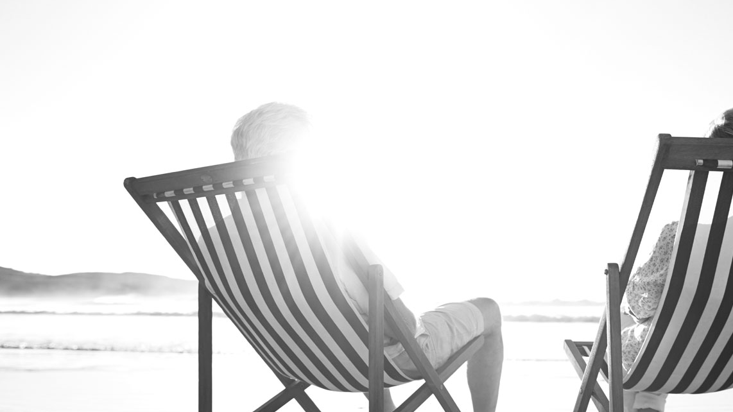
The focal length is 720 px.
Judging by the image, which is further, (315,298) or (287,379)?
(287,379)

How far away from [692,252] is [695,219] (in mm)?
118

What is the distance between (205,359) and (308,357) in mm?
356

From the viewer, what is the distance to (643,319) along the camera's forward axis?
8.60 ft

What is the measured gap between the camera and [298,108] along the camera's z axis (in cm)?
259

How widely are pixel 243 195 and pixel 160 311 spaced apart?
62.3ft

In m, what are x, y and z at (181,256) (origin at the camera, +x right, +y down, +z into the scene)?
(-0.63, 0.17, 2.50)

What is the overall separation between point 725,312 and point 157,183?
1.79 m

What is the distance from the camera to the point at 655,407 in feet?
9.51

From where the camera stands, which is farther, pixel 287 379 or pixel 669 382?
pixel 287 379

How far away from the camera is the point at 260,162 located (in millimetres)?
2181

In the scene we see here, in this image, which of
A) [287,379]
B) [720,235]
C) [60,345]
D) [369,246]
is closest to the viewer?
[720,235]

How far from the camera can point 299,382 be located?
9.50ft

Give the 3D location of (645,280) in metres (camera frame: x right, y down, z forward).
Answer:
(0.98, 0.26, 2.48)

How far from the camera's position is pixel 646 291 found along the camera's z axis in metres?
2.49

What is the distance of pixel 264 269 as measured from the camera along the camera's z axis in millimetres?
2380

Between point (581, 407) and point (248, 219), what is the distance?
4.22 feet

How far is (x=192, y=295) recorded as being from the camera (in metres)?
23.3

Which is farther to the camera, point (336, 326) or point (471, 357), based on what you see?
point (471, 357)

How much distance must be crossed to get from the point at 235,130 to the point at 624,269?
1.40 meters

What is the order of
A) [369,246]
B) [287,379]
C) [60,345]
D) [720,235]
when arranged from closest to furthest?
[720,235] < [369,246] < [287,379] < [60,345]

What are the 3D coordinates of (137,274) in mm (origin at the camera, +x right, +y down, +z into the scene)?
(-8224, 2492, 26176)

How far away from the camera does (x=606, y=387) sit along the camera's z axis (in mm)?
2655
